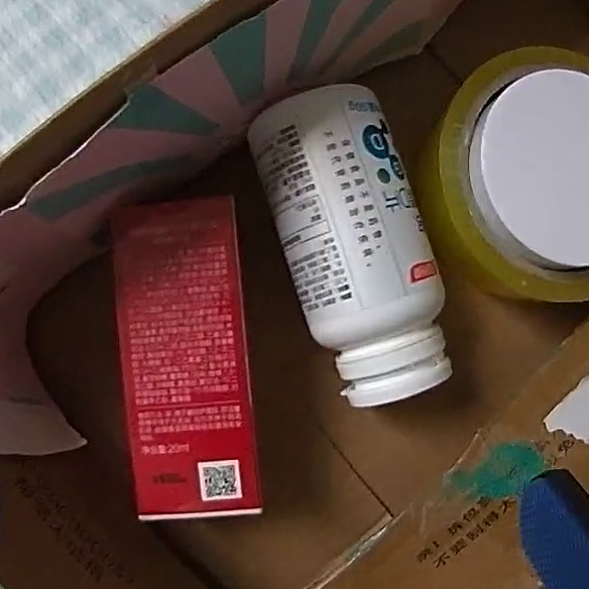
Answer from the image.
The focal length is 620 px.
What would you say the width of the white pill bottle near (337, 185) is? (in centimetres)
Around 4.5 centimetres
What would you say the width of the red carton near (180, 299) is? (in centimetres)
Around 4.0 centimetres
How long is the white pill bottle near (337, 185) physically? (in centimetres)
Around 10.7 centimetres
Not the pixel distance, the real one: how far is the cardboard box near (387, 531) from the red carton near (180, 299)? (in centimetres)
Around 11.2 centimetres
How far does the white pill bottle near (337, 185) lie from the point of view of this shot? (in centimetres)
Around 19.6 centimetres
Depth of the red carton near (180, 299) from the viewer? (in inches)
Around 7.8 inches
